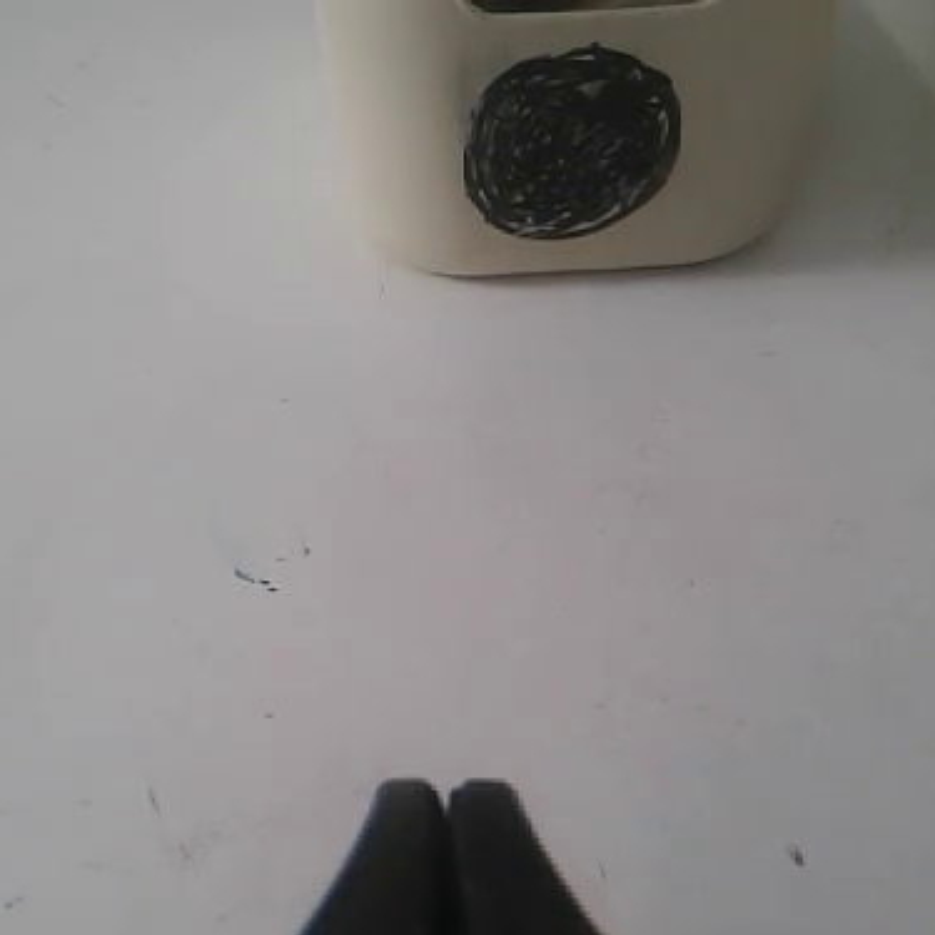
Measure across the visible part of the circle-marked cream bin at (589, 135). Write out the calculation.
Actual size ≈ 15.1 cm
Edges: (345, 137), (804, 137)
Apparent size = 804 - 345 = 459 px
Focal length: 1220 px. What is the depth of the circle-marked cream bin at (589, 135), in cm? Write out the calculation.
Distance from the camera = focal length · actual size / apparent size = 1220 · 15.1 / 459 = 40.1 cm
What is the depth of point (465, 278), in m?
0.431
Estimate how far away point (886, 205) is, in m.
0.455
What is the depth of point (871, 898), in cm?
24.9
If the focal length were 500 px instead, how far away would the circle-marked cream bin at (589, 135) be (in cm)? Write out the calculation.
Distance from the camera = focal length · actual size / apparent size = 500 · 15.1 / 459 = 16.4 cm
